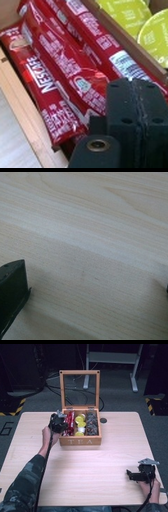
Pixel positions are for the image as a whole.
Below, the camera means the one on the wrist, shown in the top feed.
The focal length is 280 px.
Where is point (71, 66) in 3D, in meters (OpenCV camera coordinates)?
(-0.007, -0.010, 0.163)

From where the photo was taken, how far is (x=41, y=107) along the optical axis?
148 millimetres

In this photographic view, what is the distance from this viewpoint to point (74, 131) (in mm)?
139

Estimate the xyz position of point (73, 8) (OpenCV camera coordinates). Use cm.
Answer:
(-0.7, -5.2, 19.1)

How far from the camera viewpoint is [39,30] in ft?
0.63

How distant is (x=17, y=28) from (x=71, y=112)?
0.10m

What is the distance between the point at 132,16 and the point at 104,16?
0.05 metres

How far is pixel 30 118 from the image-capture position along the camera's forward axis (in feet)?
0.49

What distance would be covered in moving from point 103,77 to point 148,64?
2.7 centimetres

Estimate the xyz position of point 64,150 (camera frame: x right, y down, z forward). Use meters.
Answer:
(-0.009, 0.034, 0.140)

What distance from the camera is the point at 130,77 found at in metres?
0.15

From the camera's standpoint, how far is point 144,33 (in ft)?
0.70

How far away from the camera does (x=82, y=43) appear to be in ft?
0.60

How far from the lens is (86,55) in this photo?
0.578 ft

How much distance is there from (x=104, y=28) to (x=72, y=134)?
0.07 m

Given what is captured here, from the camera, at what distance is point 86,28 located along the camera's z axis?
0.589ft
